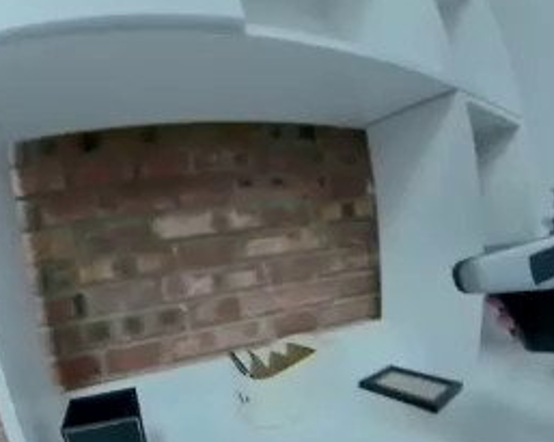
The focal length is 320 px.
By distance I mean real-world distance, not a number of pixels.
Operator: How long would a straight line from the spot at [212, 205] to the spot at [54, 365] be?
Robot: 16.7in
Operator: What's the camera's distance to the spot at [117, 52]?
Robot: 12.8in
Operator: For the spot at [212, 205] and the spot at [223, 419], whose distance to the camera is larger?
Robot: The spot at [212, 205]
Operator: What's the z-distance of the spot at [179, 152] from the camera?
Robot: 24.2in
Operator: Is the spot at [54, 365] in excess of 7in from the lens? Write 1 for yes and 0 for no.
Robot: 1
